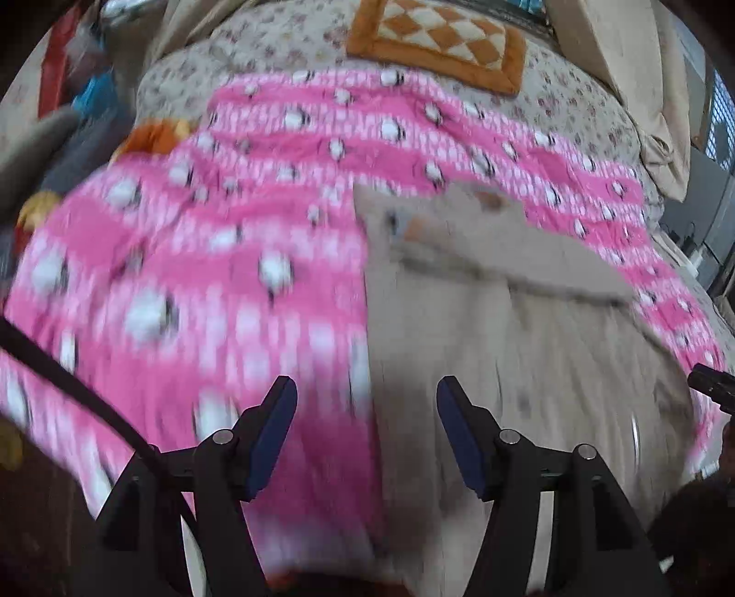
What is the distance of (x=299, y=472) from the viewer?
0.137m

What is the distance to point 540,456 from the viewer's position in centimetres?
6.6

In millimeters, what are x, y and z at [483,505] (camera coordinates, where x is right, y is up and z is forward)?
(70, -120, 130)

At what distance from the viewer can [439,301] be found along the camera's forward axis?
24.6 centimetres

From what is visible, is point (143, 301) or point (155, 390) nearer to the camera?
point (155, 390)

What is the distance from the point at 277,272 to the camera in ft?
0.777

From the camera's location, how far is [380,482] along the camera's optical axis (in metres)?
0.140

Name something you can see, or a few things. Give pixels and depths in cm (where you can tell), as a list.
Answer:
- tan coat [496, 321]: 23.9 cm
- flowery quilt [285, 42]
- pink blanket [183, 258]: 24.4 cm

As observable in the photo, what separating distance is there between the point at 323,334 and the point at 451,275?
0.148m

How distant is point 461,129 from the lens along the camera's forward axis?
44.3 cm

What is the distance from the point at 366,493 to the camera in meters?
0.134

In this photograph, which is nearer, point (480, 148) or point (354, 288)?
point (354, 288)

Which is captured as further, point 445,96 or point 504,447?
point 445,96

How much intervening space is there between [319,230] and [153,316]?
0.202 m

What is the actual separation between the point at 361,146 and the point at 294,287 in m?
0.363

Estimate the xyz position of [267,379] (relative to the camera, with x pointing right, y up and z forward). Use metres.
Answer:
(-0.065, -0.046, 0.171)

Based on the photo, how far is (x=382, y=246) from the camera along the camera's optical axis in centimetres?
29.2

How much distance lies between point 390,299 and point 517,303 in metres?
0.137
